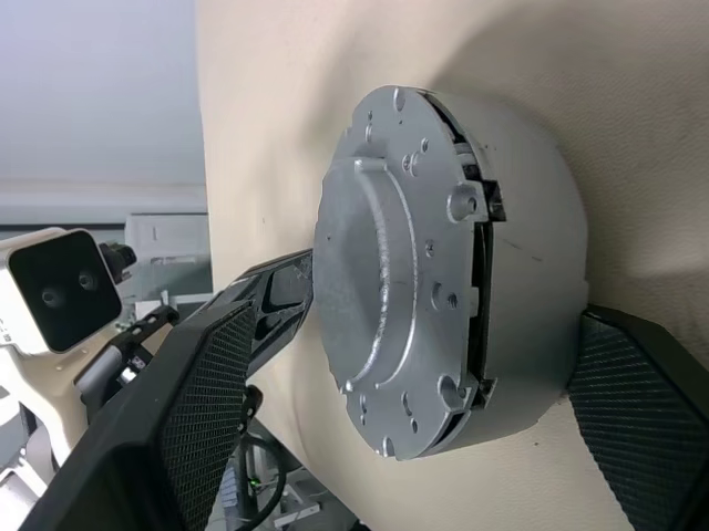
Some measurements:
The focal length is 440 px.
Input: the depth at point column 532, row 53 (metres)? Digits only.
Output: 0.103
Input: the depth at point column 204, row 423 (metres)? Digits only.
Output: 0.070
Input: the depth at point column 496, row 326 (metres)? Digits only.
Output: 0.075
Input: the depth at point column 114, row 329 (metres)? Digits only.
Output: 0.184
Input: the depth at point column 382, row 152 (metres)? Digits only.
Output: 0.101
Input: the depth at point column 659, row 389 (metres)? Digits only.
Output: 0.065
